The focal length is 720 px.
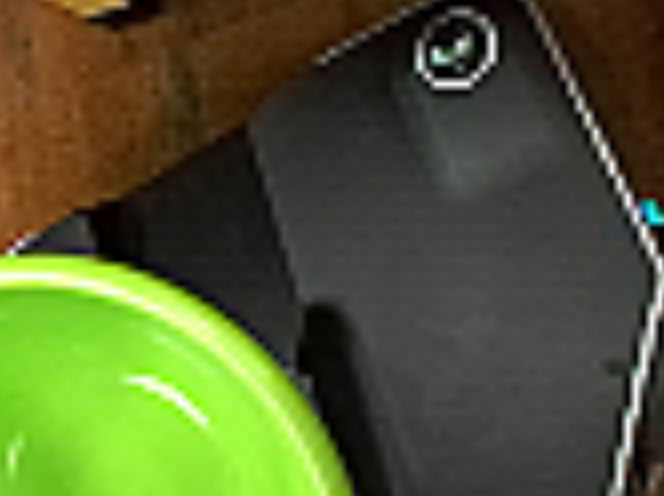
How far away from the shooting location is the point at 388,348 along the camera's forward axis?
20.06 inches

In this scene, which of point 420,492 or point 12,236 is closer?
point 420,492

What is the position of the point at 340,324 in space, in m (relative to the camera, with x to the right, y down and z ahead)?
(0.005, 0.055, 0.526)

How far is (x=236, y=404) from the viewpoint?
151mm

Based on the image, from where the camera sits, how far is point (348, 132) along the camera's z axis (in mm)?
546

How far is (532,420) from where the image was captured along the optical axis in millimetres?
466

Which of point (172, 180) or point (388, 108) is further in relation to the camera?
point (172, 180)

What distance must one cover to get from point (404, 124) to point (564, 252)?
0.141 m

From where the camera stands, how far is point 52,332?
0.496ft

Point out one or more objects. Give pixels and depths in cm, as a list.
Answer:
- light green bowl [44,484]: 15.7 cm

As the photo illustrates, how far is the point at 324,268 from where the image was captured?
0.538 m

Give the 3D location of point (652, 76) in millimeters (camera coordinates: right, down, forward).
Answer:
(294, -160, 727)

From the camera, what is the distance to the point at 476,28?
1.662ft

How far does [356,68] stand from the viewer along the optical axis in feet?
1.805

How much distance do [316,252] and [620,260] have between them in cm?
20.1

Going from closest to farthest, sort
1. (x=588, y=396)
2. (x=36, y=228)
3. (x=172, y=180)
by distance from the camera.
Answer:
(x=588, y=396) → (x=172, y=180) → (x=36, y=228)

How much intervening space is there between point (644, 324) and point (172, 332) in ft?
1.205

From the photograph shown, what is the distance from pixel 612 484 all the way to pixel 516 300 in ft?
0.394
